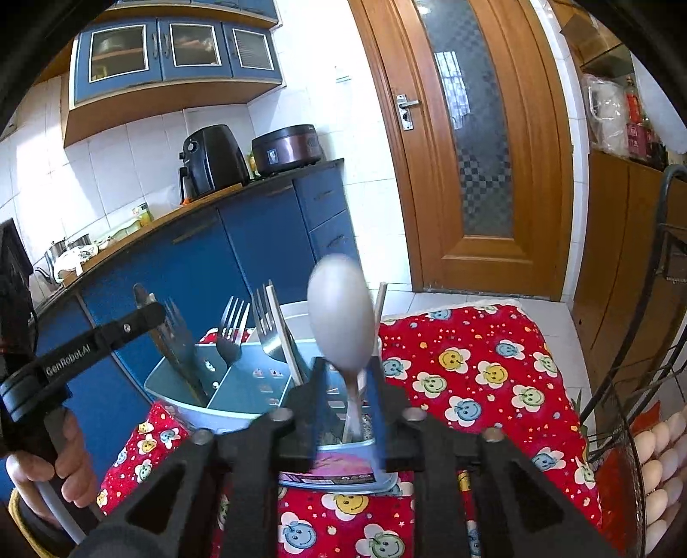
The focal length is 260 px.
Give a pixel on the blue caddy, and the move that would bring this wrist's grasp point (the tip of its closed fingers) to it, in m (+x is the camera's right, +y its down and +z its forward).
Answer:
(241,386), offset (-0.089, 0.039, 0.075)

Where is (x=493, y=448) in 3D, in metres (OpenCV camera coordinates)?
(0.045, 0.045, 0.061)

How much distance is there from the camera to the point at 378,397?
0.300 ft

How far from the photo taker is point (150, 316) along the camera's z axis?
154mm

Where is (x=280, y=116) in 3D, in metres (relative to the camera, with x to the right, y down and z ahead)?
(-0.359, -1.024, 1.192)

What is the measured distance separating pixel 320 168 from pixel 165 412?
1.096 meters

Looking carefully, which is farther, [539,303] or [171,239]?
[539,303]

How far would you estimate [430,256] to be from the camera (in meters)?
1.322

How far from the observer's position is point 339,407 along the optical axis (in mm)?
204

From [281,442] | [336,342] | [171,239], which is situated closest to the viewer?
[281,442]

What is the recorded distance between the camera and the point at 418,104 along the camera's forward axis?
35.74 inches

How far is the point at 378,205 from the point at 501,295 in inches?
31.85

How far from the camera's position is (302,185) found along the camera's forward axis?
1005 mm

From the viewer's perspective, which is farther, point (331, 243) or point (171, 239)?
point (331, 243)

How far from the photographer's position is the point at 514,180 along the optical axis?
908mm

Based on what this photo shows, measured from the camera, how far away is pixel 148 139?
2.510ft

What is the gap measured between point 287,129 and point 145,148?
662 millimetres

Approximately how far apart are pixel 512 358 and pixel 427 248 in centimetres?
111.4
